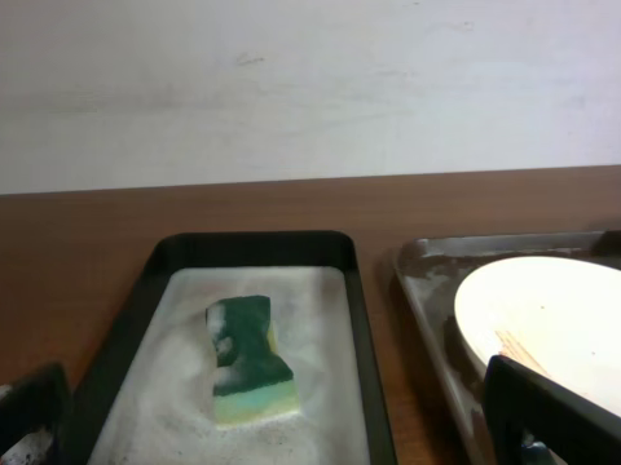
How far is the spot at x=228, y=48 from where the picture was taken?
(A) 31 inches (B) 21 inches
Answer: B
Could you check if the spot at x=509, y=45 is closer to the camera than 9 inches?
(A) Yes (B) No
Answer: B
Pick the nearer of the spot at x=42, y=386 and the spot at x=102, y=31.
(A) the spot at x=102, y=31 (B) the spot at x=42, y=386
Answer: B
